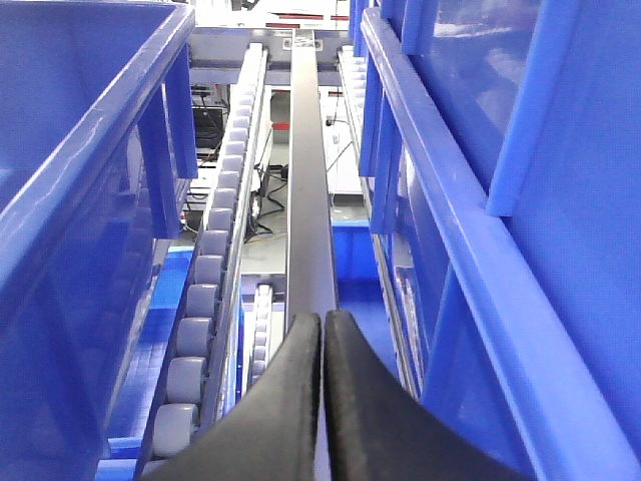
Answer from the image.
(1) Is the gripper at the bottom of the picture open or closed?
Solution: The gripper looks closed, with its two dark fingers together.
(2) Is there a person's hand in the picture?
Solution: No, there isn't.
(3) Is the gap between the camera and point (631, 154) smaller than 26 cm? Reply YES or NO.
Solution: YES.
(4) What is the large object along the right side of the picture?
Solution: It is a blue plastic bin.
